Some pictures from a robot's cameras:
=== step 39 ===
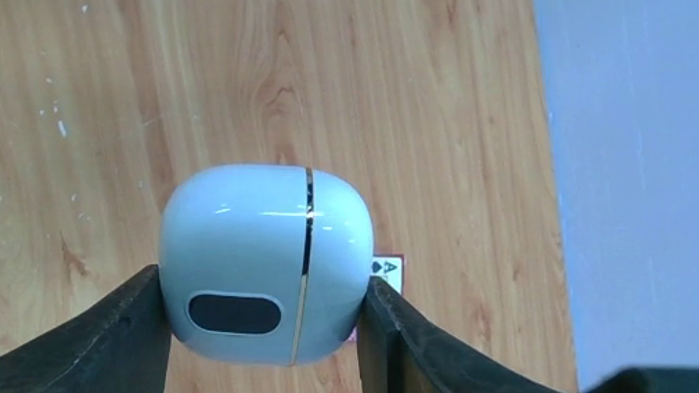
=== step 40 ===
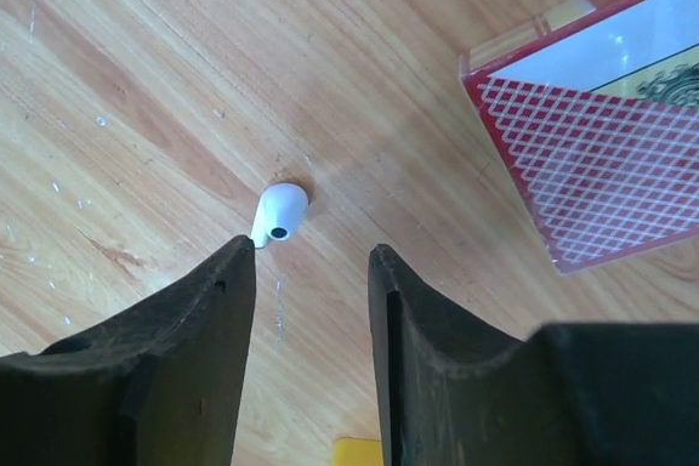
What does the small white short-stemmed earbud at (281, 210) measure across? 0.015 meters
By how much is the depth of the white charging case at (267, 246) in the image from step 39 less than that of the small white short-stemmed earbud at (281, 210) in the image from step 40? 0.054 meters
